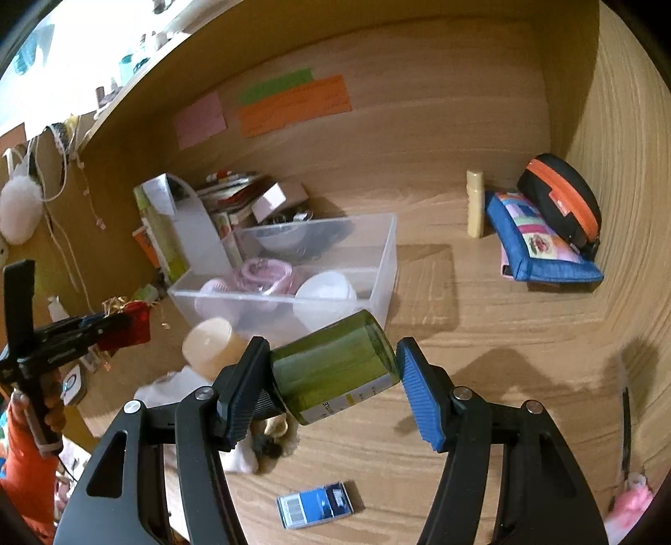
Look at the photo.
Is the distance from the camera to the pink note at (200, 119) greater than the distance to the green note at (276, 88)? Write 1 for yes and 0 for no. 1
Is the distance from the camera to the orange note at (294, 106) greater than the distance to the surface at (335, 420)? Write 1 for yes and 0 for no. 1
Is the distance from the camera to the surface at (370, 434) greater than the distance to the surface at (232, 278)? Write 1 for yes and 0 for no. 0
